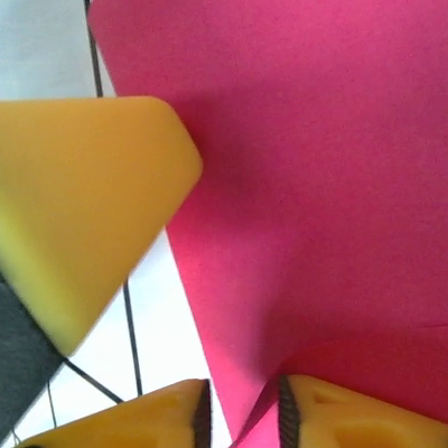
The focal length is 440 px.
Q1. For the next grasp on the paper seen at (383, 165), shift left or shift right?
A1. My answer: right.

